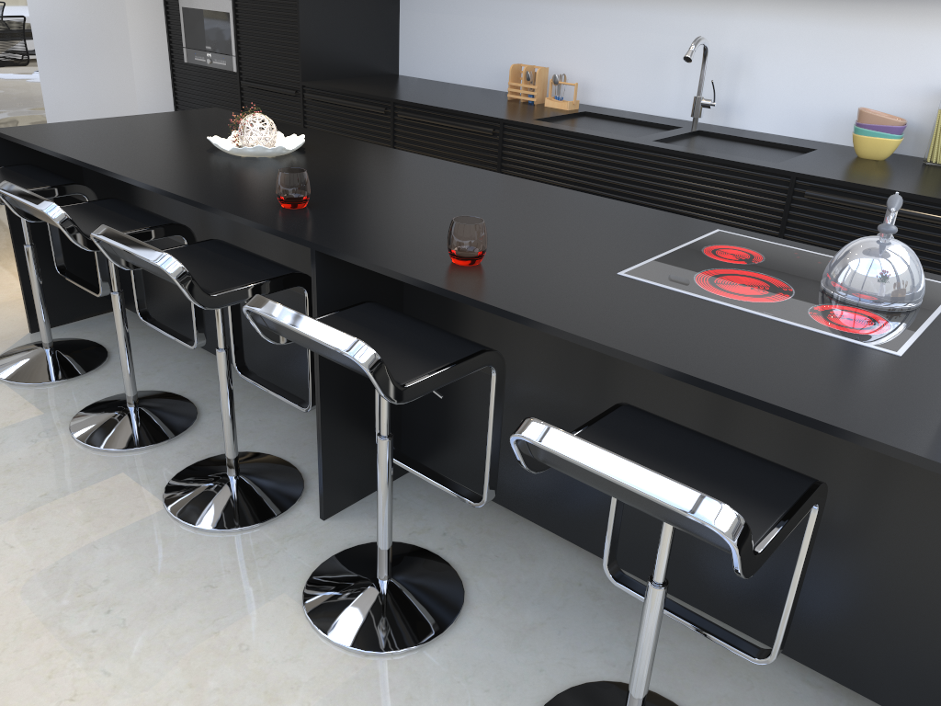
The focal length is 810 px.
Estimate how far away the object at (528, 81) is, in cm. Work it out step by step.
Endpoints: (508, 83), (548, 83)
True size ≈ 22.2 cm
Apparent size = 548 - 508 = 40 px
Distance from the camera = focal length × true size / apparent size = 810 × 22.2 / 40 = 449.6 cm
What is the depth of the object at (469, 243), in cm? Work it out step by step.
Endpoints: (467, 215), (467, 265)
True size ≈ 12.0 cm
Apparent size = 265 - 215 = 50 px
Distance from the camera = focal length × true size / apparent size = 810 × 12.0 / 50 = 194.4 cm
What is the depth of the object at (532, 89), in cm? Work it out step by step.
Endpoints: (534, 70), (533, 103)
True size ≈ 18.5 cm
Apparent size = √((534 - 533)² + (103 - 70)²) = 33 px
Distance from the camera = focal length × true size / apparent size = 810 × 18.5 / 33 = 454.1 cm
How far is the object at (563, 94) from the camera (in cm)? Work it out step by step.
Endpoints: (544, 102), (579, 102)
True size ≈ 18.8 cm
Apparent size = 579 - 544 = 35 px
Distance from the camera = focal length × true size / apparent size = 810 × 18.8 / 35 = 435.1 cm
